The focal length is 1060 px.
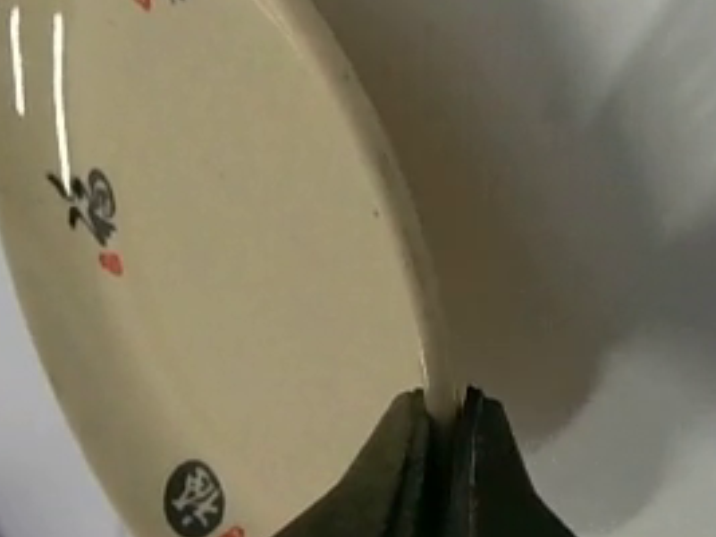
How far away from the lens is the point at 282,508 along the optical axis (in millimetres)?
209

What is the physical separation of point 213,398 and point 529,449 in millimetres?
74

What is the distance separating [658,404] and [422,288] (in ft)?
0.14

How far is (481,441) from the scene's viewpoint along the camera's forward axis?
0.12m

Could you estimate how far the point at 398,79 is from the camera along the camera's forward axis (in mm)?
163

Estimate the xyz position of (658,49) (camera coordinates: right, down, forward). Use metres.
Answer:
(0.034, -0.025, 0.116)

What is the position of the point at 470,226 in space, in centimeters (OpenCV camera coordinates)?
(1.8, -0.6, 16.5)

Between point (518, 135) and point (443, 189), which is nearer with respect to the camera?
point (518, 135)

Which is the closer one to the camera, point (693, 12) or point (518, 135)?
point (693, 12)

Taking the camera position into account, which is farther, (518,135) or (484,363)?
(484,363)

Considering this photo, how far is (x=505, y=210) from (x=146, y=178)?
0.09 meters

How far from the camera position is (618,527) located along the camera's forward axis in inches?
6.56

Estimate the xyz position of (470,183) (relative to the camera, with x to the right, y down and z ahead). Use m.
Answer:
(0.017, -0.013, 0.160)

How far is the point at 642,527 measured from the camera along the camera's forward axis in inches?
6.36

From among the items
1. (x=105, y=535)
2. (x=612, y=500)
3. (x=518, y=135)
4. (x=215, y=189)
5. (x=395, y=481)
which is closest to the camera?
(x=395, y=481)

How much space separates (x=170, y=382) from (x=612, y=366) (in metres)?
0.11

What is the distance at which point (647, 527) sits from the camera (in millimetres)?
160

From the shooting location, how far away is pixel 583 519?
17.4 cm

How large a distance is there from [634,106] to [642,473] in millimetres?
61

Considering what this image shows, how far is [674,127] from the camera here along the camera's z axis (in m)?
0.12

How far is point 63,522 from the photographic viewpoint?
26.97 inches

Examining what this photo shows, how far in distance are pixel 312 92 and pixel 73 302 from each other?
10.7 cm

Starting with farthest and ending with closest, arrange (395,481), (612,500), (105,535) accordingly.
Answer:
(105,535) → (612,500) → (395,481)
